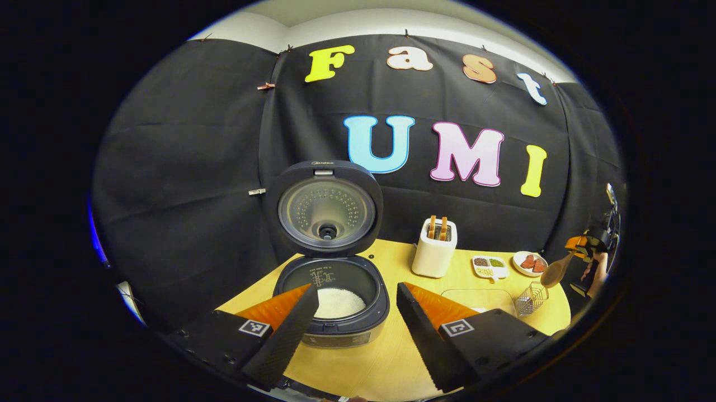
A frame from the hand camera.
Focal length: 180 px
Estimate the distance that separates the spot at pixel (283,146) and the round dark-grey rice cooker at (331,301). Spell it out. eighty-nine centimetres
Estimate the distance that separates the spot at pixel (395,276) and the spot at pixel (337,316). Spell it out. twenty-eight centimetres
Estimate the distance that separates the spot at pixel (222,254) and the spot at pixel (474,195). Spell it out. one hundred twenty-three centimetres
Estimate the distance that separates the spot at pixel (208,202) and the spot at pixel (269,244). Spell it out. forty-nine centimetres
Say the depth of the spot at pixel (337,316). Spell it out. thirty-three centimetres
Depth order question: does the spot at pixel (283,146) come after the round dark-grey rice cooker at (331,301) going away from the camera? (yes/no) yes
